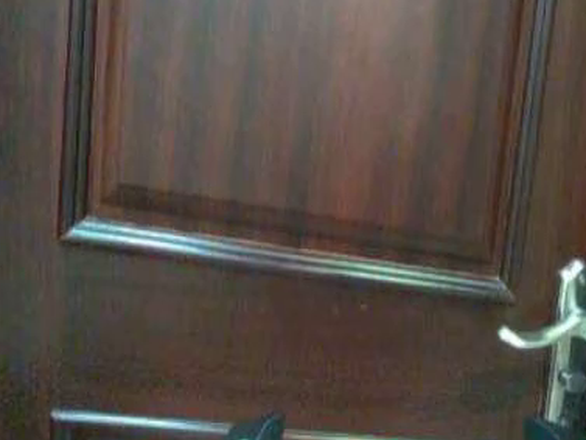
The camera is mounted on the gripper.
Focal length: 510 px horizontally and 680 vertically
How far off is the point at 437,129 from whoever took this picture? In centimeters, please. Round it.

50 centimeters

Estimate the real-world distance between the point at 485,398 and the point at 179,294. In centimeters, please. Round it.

33 centimeters

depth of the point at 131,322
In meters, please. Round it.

0.51 meters

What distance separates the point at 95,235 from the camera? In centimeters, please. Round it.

51 centimeters

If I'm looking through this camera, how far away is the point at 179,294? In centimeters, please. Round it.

51 centimeters

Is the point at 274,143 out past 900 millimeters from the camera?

no

